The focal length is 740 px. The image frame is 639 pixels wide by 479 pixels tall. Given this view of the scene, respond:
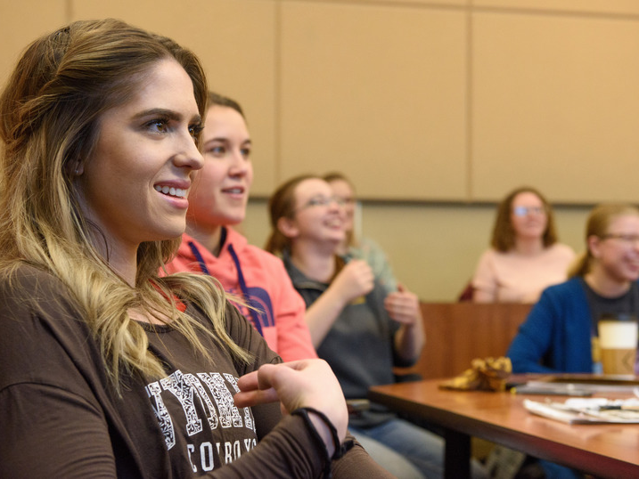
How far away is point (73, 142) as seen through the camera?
3.32 feet

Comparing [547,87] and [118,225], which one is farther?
[547,87]

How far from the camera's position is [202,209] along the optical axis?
1.74m

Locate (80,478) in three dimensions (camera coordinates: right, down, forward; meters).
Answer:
(-0.24, 0.24, 0.76)

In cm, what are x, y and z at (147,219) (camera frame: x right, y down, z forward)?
(-24, -3, 103)

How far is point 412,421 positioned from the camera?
2.58 meters

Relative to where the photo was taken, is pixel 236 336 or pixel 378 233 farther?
pixel 378 233

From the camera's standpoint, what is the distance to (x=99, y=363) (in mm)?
888

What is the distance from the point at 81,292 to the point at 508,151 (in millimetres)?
4005

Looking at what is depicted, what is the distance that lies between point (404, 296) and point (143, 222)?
1.46 m

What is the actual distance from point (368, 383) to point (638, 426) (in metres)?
1.12

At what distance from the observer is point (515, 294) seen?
370 centimetres

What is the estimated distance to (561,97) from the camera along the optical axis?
467 cm

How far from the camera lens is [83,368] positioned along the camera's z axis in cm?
85

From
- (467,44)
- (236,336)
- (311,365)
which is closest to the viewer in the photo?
(311,365)

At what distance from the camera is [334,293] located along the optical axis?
2.32 meters

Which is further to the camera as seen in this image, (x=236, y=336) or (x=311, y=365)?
(x=236, y=336)

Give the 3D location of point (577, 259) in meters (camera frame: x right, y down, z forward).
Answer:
(0.99, 0.08, 2.84)

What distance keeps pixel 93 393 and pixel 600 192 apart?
4.38 m

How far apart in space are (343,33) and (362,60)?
0.63ft

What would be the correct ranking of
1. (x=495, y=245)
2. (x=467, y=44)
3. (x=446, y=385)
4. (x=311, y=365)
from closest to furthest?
(x=311, y=365), (x=446, y=385), (x=495, y=245), (x=467, y=44)

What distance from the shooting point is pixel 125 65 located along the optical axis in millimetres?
1017

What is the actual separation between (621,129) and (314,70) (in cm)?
202
